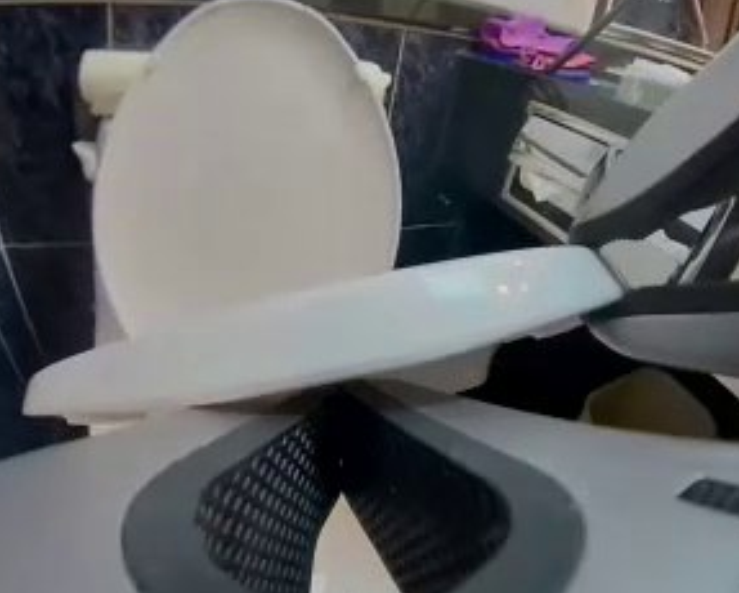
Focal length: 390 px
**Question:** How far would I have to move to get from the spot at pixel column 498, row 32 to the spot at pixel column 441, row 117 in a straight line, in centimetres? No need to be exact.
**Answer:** Looks like 19 cm.

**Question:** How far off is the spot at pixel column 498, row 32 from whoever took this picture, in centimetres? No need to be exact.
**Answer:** It's about 56 cm away.

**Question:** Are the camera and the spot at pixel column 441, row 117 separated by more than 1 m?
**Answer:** No.

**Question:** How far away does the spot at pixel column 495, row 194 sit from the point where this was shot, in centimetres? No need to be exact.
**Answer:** Looks like 62 cm.

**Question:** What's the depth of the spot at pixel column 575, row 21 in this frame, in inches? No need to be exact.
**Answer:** 25 in, roughly.

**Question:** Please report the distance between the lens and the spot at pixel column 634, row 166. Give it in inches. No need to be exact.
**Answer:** About 4 in.

